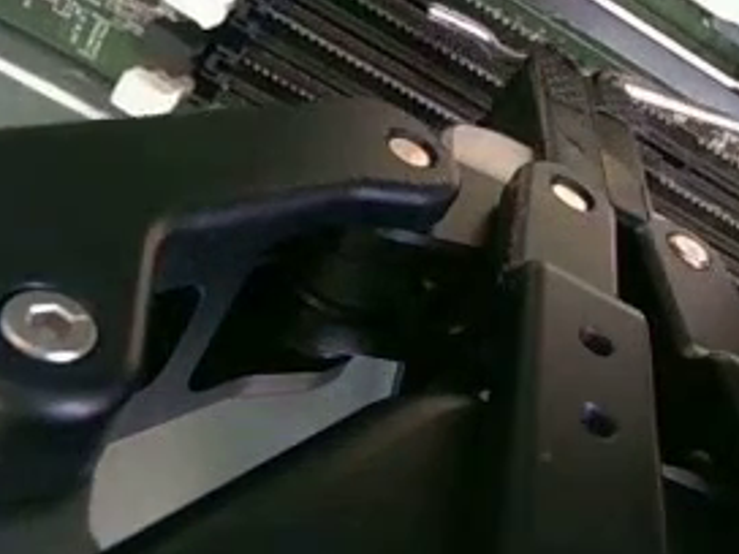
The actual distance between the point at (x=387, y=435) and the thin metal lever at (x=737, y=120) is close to 10.9 centimeters.
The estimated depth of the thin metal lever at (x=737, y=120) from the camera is 16.8 centimeters.
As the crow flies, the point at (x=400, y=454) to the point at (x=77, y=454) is 2.3 centimeters.
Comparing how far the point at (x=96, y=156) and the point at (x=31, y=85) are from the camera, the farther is the point at (x=31, y=85).
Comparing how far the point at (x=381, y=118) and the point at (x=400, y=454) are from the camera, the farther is the point at (x=381, y=118).
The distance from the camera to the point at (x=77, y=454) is 7.2 centimeters.
